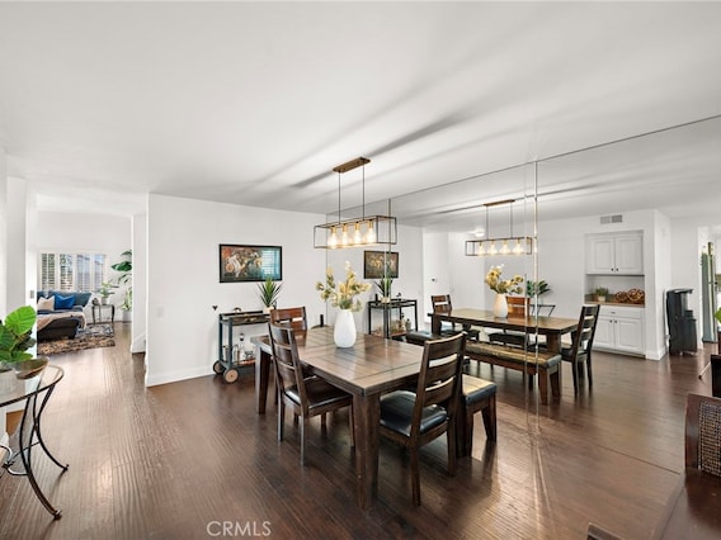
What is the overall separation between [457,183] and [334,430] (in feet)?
9.38

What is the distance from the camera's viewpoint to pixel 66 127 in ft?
7.42

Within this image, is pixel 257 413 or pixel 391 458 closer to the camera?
pixel 391 458

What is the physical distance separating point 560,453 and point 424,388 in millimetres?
1443

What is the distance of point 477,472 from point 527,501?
346mm

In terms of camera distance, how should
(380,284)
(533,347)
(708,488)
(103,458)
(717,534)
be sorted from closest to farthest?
1. (717,534)
2. (708,488)
3. (103,458)
4. (533,347)
5. (380,284)

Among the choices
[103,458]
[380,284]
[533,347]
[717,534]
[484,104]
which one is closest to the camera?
[717,534]

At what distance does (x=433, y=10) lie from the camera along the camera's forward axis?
1.31 m

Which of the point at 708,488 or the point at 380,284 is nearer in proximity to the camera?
the point at 708,488

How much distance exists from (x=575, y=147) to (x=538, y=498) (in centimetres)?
260

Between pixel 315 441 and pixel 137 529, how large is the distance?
1338 millimetres

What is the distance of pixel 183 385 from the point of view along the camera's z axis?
4.14 meters

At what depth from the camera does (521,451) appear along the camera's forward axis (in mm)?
2659

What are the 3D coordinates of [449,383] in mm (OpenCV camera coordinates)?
(613, 789, 2302)

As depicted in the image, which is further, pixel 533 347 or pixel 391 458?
pixel 533 347

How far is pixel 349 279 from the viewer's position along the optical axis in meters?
2.97

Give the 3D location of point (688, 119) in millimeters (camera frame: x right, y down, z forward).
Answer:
(2153, -991, 2267)

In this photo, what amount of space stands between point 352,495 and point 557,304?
2.29m

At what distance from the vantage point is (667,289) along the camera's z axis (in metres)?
2.36

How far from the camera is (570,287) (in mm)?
2889

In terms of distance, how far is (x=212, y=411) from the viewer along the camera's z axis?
11.1ft

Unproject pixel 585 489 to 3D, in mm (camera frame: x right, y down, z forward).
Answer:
(1465, 1441, 2214)

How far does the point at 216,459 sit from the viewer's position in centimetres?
250
